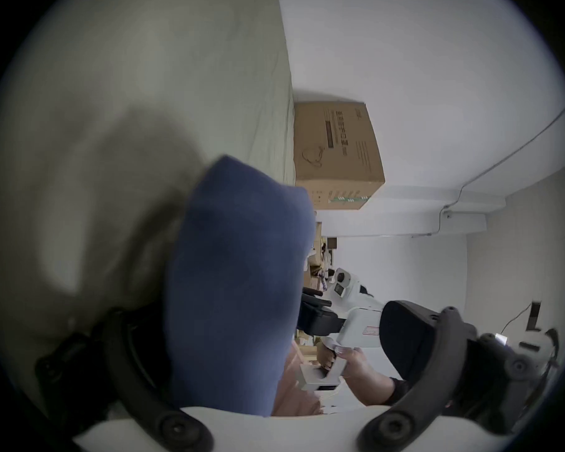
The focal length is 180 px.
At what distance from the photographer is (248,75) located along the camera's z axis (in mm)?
144

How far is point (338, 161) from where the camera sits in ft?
2.835

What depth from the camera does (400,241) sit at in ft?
9.856

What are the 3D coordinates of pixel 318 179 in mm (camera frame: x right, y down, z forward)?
(180, -233, 860)

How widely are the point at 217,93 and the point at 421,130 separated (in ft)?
5.454

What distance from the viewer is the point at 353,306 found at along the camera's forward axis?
21.2cm

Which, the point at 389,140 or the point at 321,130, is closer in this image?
the point at 321,130

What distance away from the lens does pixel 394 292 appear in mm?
2850

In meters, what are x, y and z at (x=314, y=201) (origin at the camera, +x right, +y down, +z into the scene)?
(0.217, -0.163, 1.180)

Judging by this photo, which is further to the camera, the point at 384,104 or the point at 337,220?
the point at 337,220

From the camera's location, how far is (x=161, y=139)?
0.189 ft

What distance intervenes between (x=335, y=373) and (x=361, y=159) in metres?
0.936

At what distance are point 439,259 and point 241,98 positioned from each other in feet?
14.277

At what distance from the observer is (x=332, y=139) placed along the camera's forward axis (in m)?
0.895

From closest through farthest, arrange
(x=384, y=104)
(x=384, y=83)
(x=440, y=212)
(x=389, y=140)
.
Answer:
(x=384, y=83) < (x=384, y=104) < (x=389, y=140) < (x=440, y=212)

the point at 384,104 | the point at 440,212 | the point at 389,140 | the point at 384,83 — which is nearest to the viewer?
the point at 384,83

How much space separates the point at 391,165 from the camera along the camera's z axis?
1641 mm

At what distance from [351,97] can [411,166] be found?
122.3 centimetres

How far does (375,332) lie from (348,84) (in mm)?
1205

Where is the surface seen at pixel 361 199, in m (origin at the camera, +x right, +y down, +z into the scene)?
(0.513, -0.175, 1.078)

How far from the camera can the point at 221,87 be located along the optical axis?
98 millimetres

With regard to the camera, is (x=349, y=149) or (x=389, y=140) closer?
(x=349, y=149)

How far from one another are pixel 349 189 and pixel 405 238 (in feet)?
9.755
